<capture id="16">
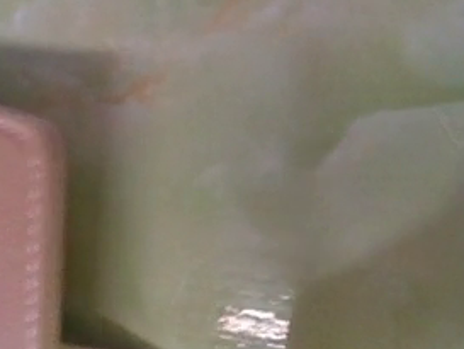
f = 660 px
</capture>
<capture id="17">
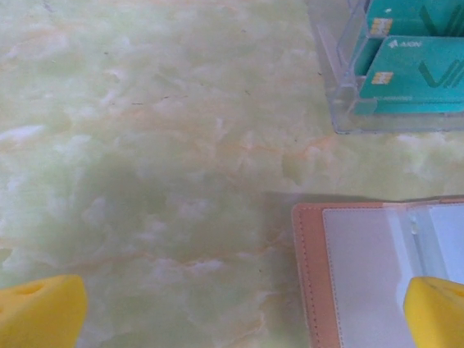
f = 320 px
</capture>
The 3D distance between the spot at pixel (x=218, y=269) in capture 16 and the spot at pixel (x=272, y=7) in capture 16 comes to 42 millimetres.
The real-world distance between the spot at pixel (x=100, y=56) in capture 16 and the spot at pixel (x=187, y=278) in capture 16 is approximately 39 millimetres.
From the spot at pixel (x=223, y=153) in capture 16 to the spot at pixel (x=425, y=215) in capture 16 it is 31 millimetres.
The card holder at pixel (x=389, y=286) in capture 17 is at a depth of 174 millimetres.
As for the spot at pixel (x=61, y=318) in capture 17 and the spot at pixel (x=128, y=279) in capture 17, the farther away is the spot at pixel (x=128, y=279) in capture 17.
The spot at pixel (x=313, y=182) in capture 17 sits 190 millimetres from the camera.
